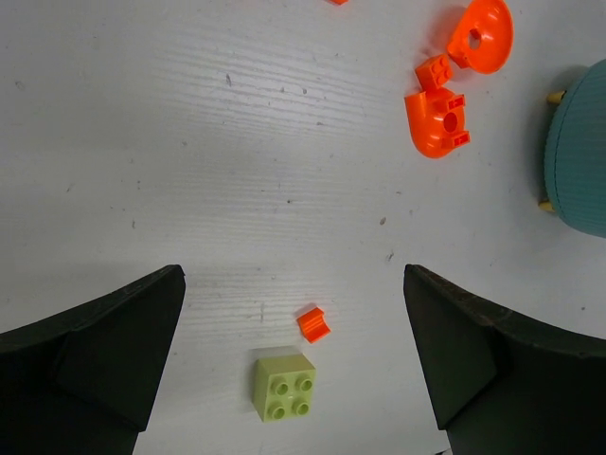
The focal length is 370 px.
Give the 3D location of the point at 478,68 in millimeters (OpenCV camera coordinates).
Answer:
(114, -108, 242)

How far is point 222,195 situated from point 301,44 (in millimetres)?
94

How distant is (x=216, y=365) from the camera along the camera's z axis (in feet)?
0.72

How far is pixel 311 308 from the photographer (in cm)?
24.0

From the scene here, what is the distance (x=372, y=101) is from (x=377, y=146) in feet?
0.09

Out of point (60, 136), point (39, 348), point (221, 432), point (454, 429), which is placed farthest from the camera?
point (221, 432)

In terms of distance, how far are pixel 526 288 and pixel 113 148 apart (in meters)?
0.35

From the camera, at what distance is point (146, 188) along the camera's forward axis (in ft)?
0.60

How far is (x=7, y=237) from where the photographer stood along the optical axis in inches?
6.39

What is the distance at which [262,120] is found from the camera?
0.20 meters

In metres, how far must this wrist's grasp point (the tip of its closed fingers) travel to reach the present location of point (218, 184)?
0.08

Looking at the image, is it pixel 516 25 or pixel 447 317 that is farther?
pixel 516 25

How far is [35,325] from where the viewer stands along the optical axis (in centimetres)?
8.8

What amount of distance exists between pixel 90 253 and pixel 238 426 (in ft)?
0.46

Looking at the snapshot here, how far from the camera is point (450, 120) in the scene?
9.81 inches

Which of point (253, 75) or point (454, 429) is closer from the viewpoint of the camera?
point (454, 429)

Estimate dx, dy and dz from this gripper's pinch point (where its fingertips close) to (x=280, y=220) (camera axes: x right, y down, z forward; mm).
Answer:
(-9, -24, 69)

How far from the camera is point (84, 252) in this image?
177 mm

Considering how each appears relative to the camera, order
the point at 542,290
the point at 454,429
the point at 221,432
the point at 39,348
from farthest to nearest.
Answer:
the point at 542,290
the point at 221,432
the point at 454,429
the point at 39,348

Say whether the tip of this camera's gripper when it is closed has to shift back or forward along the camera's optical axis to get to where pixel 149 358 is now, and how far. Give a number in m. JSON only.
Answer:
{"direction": "back", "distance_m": 0.032}

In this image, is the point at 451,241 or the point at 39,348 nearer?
the point at 39,348

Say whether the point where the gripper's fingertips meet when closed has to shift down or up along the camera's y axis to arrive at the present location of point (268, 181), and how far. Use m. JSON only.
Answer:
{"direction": "up", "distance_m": 0.045}

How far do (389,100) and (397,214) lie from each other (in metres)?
0.08

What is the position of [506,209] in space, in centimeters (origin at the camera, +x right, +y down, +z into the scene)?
(16.6, -2.0, 30.5)

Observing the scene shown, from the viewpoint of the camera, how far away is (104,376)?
3.64 inches

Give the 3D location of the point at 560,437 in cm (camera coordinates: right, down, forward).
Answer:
(4.4, 3.5, 6.3)

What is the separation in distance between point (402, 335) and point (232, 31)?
9.10 inches
